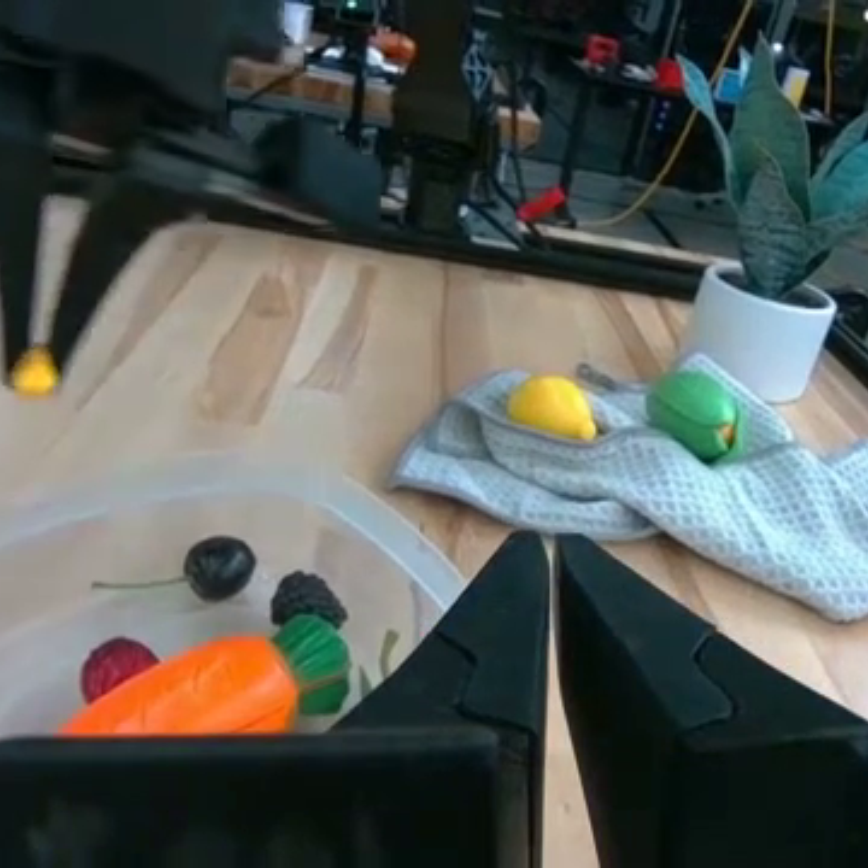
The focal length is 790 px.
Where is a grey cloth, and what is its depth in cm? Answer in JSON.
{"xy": [837, 526], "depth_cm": 40.3}
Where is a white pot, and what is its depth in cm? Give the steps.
Position in the image: (763, 336)
Edges: (695, 312), (821, 354)
Size in the image = √((821 − 695)² + (354 − 312)²) = 133 px
Physical size ≈ 9.6 cm
Distance from the camera = focal length × physical size / size in the image = 790 × 9.6 / 133 = 57.0 cm
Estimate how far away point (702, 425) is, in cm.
43.2
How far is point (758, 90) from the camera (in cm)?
49.7
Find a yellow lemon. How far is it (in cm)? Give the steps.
Position in the image: (548, 401)
Edges: (512, 394), (590, 413)
Size in the image = √((590 − 512)² + (413 − 394)²) = 80 px
Physical size ≈ 4.3 cm
Distance from the camera = focal length × physical size / size in the image = 790 × 4.3 / 80 = 42.5 cm
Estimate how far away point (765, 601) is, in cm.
36.9
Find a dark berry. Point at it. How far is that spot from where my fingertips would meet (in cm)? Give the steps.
Where the fingertips would meet: at (568, 565), depth ≈ 10.9 cm
Dark berry: at (295, 594), depth ≈ 27.5 cm
Ahead = object depth − fingertip depth = 27.5 − 10.9 = 16.6 cm
Right of the fingertips ≈ -8.0 cm
Down from the fingertips ≈ 3.9 cm
Distance = √(ahead² + right² + down²) = √(16.6² + (-8.0)² + 3.9²) = 18.8 cm
